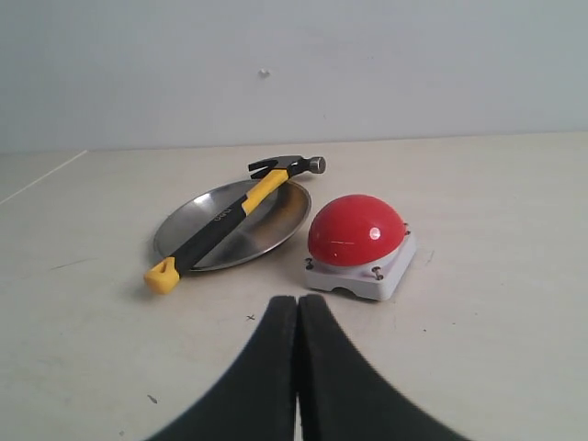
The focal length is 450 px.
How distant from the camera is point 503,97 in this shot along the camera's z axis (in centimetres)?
61.2

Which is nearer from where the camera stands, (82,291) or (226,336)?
(226,336)

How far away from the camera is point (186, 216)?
2.047 feet

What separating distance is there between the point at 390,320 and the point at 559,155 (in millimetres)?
334

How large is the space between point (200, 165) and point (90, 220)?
202 millimetres

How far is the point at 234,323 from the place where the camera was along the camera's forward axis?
1.414ft

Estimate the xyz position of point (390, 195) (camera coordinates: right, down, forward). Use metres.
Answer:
(0.122, -0.011, 0.568)

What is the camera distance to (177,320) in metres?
0.454

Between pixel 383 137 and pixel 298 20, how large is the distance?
8.60 inches

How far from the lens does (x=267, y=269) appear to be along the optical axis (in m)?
0.492

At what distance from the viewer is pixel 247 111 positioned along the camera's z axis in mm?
800

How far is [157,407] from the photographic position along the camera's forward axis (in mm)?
367

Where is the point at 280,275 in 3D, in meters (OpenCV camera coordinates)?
(-0.013, 0.076, 0.479)

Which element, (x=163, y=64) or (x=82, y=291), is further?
(x=163, y=64)

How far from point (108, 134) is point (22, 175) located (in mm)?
206

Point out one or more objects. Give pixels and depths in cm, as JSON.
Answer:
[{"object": "hammer", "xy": [221, 221], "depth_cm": 51.7}]

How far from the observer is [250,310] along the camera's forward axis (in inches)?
17.43

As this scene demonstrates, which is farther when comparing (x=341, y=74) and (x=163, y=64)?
(x=163, y=64)
